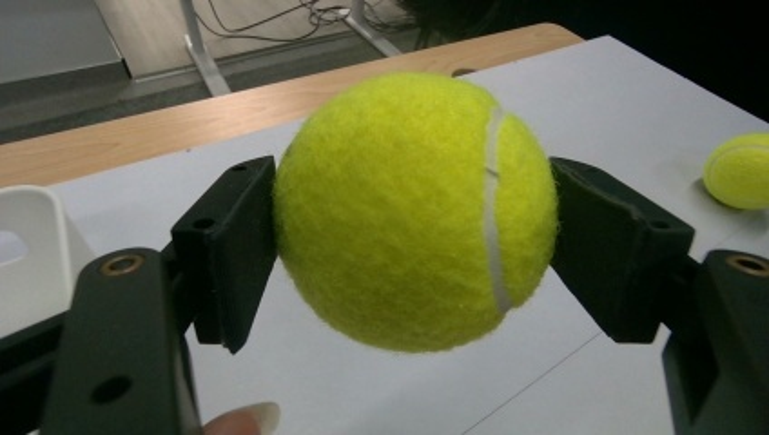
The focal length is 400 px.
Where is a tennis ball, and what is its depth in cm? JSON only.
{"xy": [735, 176], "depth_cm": 33.3}
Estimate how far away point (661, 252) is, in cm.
7.2
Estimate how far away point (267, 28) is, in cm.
193.0
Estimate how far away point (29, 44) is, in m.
1.321
